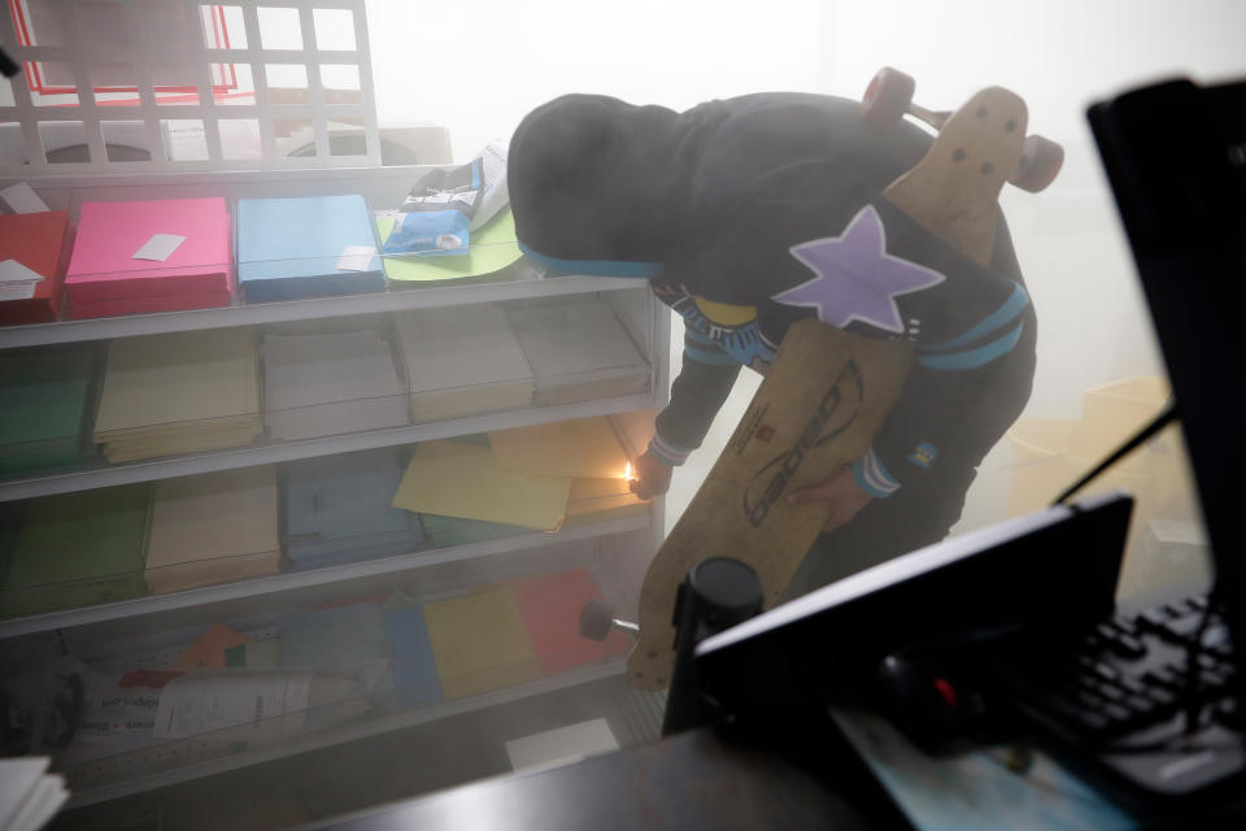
range the surface at 405,105 to the shelf @ 339,736 = 1.3 metres.
the longboard skateboard @ 824,392 observed depth = 1.2 metres.
viewer distance to the skateboard truck @ 902,103 = 1.1 metres.
